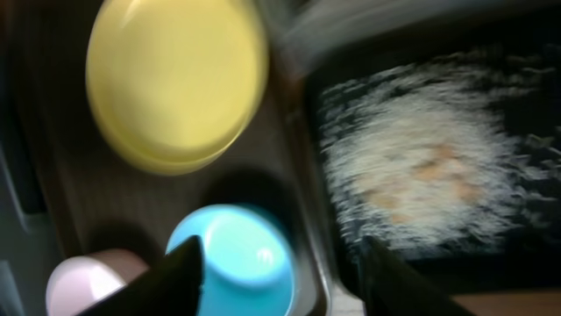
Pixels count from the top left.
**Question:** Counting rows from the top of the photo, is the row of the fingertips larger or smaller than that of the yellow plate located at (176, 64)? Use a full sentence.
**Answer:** The row number is larger for the fingertips.

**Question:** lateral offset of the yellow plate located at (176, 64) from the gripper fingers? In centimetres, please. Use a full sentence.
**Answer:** With respect to the gripper tips, the lateral displacement of the yellow plate located at (176, 64) is 10.2 centimetres left.

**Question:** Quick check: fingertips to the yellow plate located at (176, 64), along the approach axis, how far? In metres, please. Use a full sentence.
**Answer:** In the pointing direction, the distance still to close between the jaws and the yellow plate located at (176, 64) is 0.221 metres.

